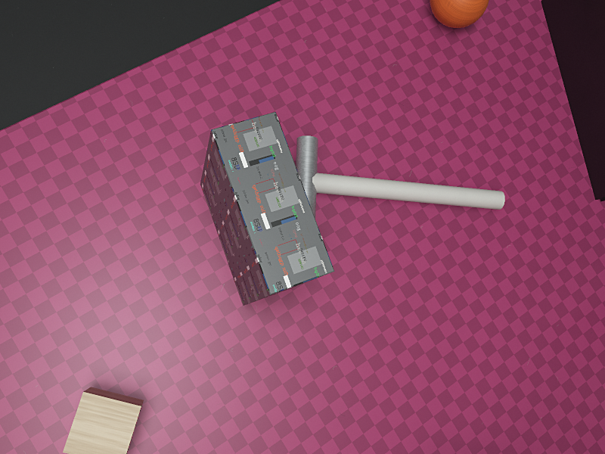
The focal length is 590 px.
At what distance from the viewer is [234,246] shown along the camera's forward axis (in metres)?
0.608

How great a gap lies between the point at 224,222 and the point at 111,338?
18.7 centimetres

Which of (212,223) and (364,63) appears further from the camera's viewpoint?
(364,63)

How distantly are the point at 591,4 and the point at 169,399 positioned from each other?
0.730 meters

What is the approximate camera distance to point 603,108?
2.566 feet

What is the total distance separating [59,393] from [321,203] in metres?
0.368

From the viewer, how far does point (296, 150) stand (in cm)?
72.4

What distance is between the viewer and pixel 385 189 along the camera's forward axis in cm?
72.9

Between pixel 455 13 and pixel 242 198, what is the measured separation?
442 mm

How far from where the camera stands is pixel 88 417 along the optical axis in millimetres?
579

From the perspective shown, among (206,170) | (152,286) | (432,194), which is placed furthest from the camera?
(432,194)

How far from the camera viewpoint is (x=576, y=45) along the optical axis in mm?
811

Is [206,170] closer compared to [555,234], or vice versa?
[206,170]

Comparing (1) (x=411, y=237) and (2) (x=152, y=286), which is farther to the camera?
(1) (x=411, y=237)

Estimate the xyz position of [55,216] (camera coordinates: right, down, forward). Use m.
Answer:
(-0.279, -0.012, 0.662)

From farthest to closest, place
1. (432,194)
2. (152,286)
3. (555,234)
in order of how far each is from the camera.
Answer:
(555,234) > (432,194) > (152,286)

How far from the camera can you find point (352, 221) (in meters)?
0.739

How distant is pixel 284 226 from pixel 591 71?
1.756ft

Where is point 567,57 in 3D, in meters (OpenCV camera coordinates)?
(0.376, -0.240, 0.831)

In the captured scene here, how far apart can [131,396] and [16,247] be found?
20.8cm

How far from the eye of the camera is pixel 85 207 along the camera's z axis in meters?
0.671

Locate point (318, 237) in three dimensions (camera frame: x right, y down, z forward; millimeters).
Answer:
(14, 10, 521)

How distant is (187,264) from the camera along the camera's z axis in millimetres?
685
